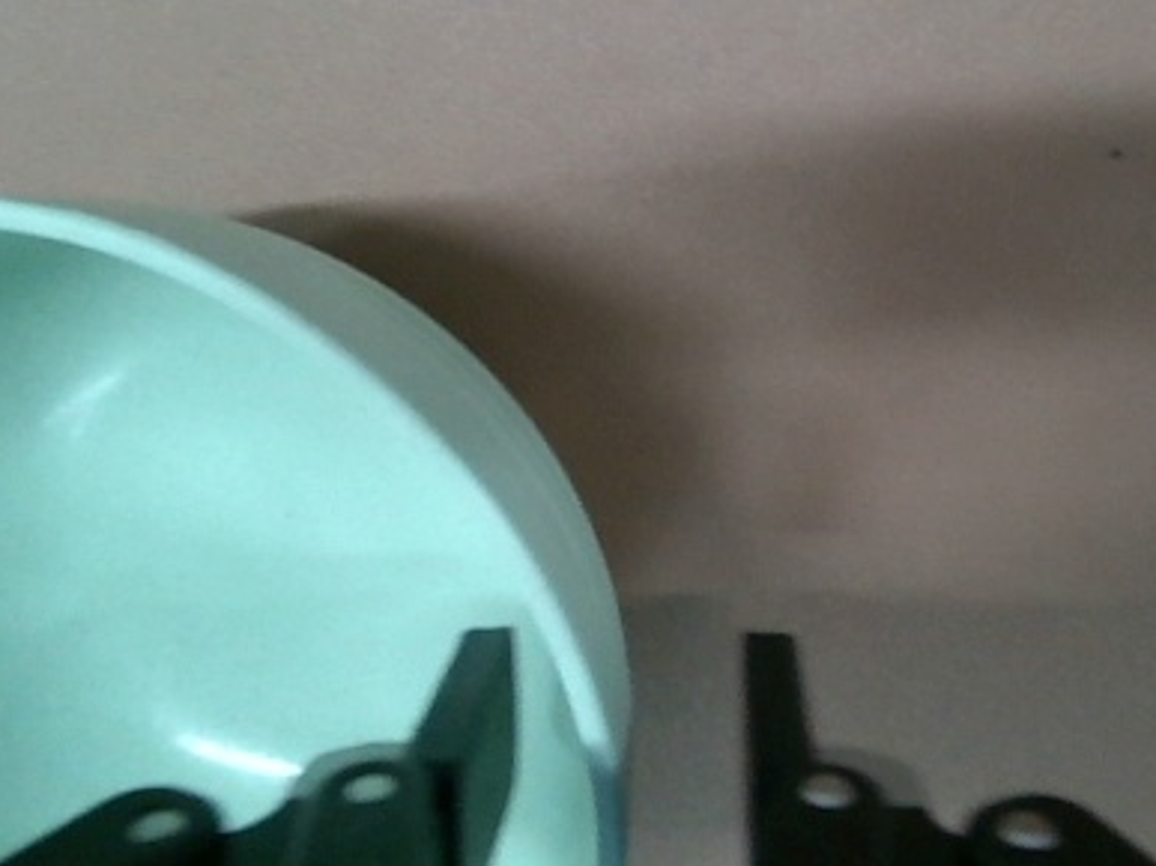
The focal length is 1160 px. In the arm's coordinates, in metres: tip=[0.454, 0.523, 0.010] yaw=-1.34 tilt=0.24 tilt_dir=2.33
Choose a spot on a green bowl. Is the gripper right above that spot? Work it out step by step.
Green bowl: pixel (126, 497)
Going straight down, the gripper lands at: (659, 641)
Offset right in the image ≈ -0.087 m
Offset up in the image ≈ 0.019 m
Image right, in the arm's axes = (cos(yaw), sin(yaw)) = (cos(-1.34), sin(-1.34)) = (0.229, -0.973)
Image up, in the arm's axes = (-sin(yaw), cos(yaw)) = (0.973, 0.229)
Move = offset right × image right + offset up × image up = -0.087 × (0.229, -0.973) + 0.019 × (0.973, 0.229) = (-0.001, 0.089) m
Goal = tip + move = (0.454, 0.523) + (-0.001, 0.089) = (0.453, 0.612) m
Length of the move = √((-0.001)² + 0.089²) = 0.089 m
Lined up (within 0.02 m)? 0.089 ≥ 0.02, so no
